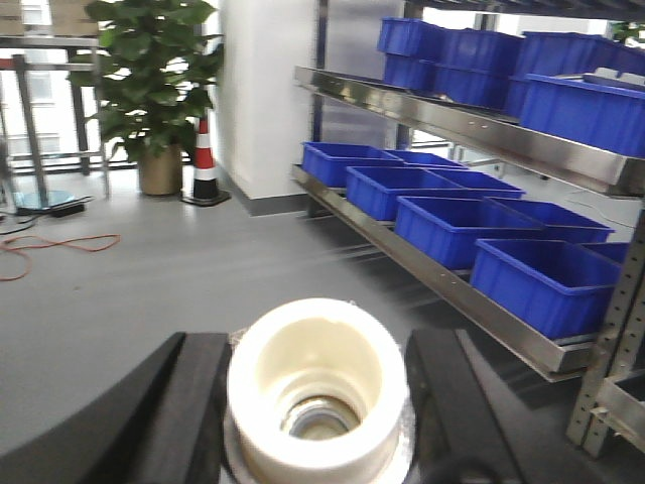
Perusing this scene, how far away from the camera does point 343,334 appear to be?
0.117m

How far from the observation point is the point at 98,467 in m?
0.068

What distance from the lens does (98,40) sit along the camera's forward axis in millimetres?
2817

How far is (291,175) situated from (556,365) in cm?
187.4

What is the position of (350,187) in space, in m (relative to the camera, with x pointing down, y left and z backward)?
(-0.161, -0.193, -2.436)

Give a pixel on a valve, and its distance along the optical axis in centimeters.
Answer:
[303,327], 11.7 centimeters

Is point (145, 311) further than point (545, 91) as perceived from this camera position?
Yes

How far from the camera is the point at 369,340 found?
0.370ft

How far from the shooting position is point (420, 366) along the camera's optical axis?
9.8cm

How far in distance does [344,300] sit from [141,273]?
3.048ft

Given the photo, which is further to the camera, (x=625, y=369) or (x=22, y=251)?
(x=22, y=251)

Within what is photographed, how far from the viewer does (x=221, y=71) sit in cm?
311.1

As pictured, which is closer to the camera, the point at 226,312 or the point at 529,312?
the point at 529,312

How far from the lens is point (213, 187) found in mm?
3148

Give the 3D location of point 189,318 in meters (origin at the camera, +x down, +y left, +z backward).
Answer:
(0.394, 0.484, -1.997)

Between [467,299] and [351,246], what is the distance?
1086mm

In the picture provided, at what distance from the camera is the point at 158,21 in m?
2.688

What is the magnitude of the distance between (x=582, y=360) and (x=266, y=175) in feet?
6.334
